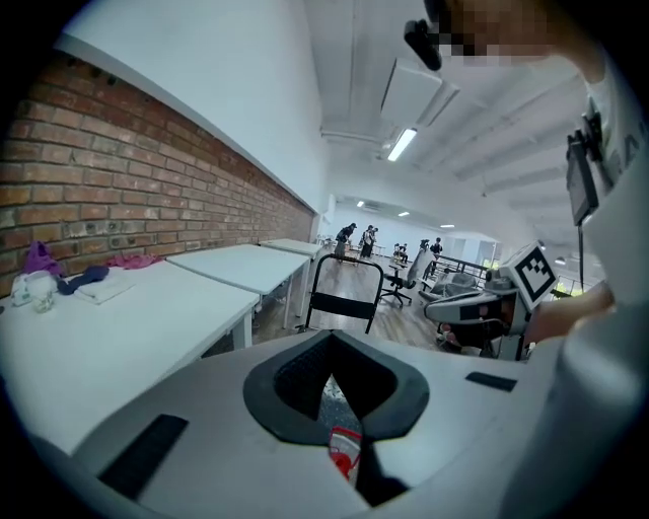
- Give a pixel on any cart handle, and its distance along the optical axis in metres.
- (x=345, y=289), 2.8 m
